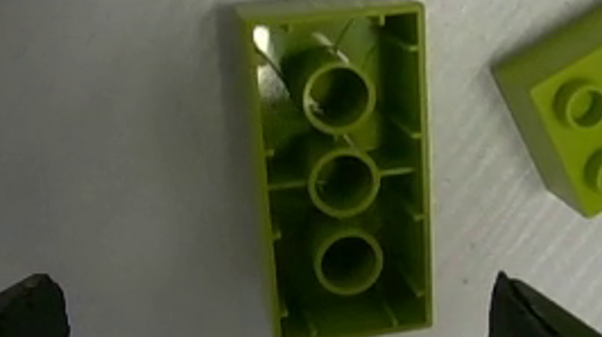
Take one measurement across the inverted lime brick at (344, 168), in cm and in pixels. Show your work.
Actual size ≈ 3.1 cm
Edges: (260, 176), (429, 160)
Size in the image = √((429 − 260)² + (176 − 160)²) = 170 px
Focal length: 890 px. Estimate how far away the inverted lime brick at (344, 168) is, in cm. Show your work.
Depth = focal length × actual size / size in the image = 890 × 3.1 / 170 = 16.2 cm
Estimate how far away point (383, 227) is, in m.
0.17
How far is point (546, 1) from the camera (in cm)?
18.2
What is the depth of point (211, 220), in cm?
18.5
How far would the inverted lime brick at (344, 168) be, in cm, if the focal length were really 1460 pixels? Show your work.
Depth = focal length × actual size / size in the image = 1460 × 3.1 / 170 = 26.6 cm
